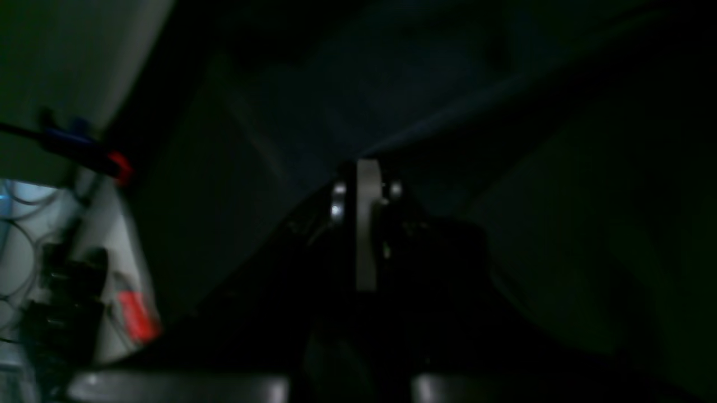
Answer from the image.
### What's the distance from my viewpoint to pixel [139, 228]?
It's about 41.1 centimetres away.

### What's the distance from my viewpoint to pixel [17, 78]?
It's about 44.5 centimetres away.

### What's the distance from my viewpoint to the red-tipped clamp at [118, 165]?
It's about 44.2 centimetres away.

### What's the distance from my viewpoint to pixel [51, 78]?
It's about 47.4 centimetres away.

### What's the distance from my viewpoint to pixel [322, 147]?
It's about 23.7 centimetres away.

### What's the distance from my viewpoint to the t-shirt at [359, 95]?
It's about 22.3 centimetres away.

